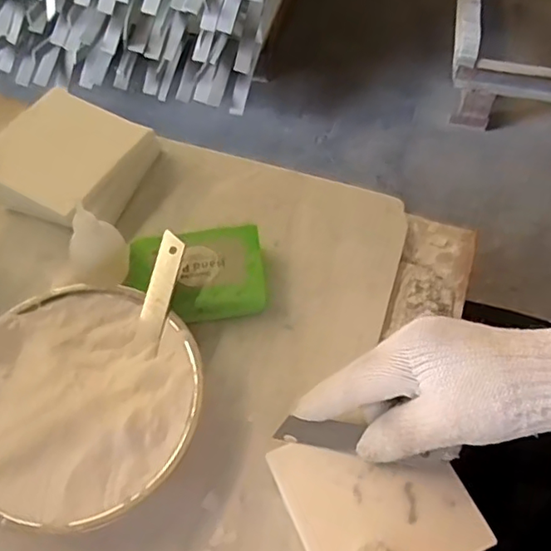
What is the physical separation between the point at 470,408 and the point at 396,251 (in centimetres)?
18.5

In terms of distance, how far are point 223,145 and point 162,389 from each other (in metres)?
1.517

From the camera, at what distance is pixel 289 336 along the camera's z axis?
41.1 cm

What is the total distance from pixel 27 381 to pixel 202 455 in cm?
11.7

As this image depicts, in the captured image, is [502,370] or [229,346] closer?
[502,370]

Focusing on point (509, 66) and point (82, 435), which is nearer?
point (82, 435)

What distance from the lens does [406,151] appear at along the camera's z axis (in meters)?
1.681

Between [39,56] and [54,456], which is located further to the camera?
[39,56]

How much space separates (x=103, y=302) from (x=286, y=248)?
5.68 inches

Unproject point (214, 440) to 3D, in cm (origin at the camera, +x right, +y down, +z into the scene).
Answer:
(-3.9, 10.6, 37.6)

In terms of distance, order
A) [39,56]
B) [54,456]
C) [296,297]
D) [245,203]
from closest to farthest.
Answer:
[54,456] < [296,297] < [245,203] < [39,56]

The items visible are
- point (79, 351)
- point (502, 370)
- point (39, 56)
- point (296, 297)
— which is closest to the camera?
point (502, 370)

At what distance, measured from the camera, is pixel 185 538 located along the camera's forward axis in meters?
0.343

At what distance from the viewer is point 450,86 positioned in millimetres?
1686

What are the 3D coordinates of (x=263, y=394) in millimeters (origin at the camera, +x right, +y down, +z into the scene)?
(-8, 79, 392)

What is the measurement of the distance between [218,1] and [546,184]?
0.981 meters

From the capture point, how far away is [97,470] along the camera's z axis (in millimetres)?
329

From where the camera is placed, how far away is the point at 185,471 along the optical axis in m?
0.364

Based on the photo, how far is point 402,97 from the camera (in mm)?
1728

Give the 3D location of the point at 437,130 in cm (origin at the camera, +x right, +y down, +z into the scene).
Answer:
(48.1, -43.2, 172.6)

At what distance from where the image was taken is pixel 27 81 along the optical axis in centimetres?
159.7

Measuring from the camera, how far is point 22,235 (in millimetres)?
465

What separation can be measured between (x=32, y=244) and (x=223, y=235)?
156 millimetres
